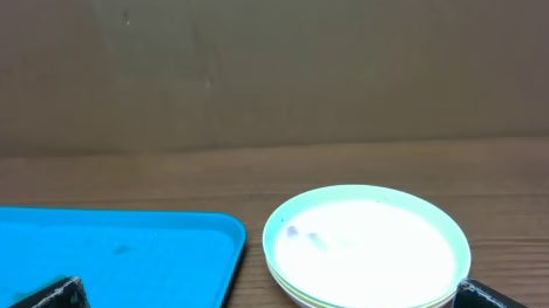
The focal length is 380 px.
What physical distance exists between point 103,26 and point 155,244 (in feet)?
1.19

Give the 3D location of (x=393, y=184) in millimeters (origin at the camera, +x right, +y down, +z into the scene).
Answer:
(154, 40, 496)

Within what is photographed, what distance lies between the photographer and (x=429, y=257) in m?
0.35

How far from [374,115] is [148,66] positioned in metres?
0.37

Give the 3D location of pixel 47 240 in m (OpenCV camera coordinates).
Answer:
(-0.270, 0.103, 0.444)

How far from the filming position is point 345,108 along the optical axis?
601 millimetres

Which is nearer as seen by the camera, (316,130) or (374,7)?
(374,7)

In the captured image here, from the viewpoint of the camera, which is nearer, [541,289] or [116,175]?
[541,289]

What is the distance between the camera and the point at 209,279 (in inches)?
14.20

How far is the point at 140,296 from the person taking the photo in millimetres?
347

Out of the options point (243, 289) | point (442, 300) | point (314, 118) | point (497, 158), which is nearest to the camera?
point (442, 300)

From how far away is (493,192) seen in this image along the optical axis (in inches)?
17.99

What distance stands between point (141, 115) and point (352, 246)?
435 mm

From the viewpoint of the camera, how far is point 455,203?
0.44m

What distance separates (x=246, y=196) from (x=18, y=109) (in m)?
0.47

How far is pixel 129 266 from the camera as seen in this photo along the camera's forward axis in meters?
0.39

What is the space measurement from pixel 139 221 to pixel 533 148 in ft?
1.81

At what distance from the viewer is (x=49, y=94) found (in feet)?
2.12

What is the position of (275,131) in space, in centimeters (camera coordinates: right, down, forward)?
(0.1, -3.7, 63.4)

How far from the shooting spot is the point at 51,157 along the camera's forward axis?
2.291 ft

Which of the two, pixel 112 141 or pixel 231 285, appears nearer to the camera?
pixel 231 285

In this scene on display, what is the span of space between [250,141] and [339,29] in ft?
0.75

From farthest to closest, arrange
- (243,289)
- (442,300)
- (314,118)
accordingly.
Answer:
(314,118) → (243,289) → (442,300)
